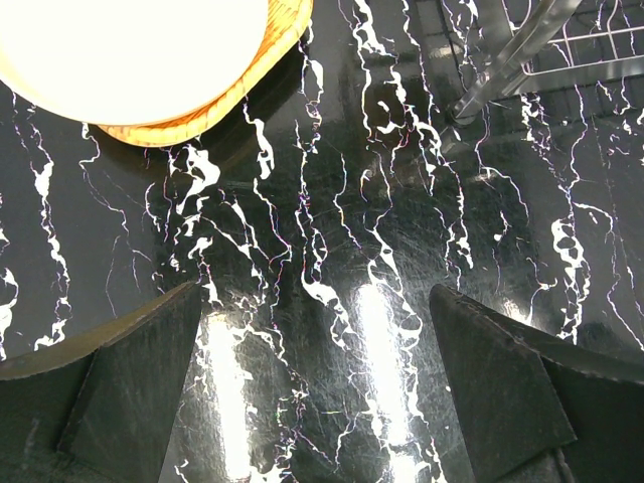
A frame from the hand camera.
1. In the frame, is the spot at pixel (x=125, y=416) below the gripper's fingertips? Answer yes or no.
yes
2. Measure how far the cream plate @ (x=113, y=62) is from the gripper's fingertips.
25.1cm
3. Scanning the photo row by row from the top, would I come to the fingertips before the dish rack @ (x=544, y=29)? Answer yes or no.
no
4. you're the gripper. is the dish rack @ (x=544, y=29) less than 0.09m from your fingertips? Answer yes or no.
no
